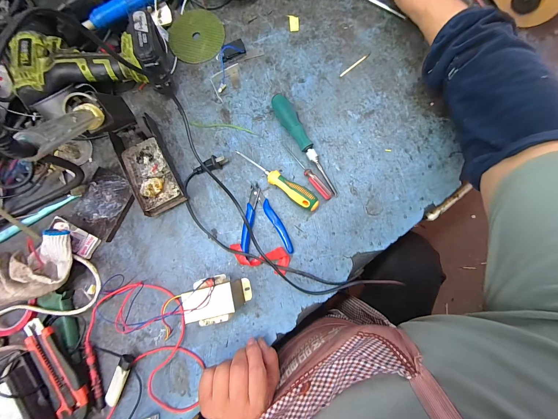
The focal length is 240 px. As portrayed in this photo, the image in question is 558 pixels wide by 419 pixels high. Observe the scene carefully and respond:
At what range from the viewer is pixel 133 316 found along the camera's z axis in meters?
0.38

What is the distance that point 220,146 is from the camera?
409mm

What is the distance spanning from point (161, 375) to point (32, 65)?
19.40 inches

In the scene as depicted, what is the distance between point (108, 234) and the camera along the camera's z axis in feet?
1.29

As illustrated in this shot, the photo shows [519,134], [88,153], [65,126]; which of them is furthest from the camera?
[88,153]

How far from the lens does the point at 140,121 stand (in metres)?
0.38

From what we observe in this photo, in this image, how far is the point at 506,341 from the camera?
0.18m

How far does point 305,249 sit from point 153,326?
26.8 cm

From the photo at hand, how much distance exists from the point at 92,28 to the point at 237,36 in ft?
0.77

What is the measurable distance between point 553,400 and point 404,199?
26.1 centimetres

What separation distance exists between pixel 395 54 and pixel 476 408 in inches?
18.68

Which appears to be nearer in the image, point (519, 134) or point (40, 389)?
point (519, 134)

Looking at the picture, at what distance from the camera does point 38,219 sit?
1.353 ft

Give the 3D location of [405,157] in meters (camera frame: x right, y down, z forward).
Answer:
(0.200, -0.082, 0.381)

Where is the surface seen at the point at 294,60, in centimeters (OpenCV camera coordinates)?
(2.7, -26.1, 42.2)

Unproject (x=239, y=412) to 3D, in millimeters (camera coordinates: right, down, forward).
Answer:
(-48, 244, 287)

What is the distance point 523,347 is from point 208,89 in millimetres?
504

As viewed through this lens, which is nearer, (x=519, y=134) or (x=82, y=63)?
(x=519, y=134)

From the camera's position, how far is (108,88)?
428 mm

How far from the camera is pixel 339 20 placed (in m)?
0.43

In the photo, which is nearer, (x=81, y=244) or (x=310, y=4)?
(x=81, y=244)

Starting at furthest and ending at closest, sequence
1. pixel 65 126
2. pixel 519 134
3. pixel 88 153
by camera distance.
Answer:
pixel 88 153 > pixel 519 134 > pixel 65 126

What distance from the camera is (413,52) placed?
40.5 centimetres
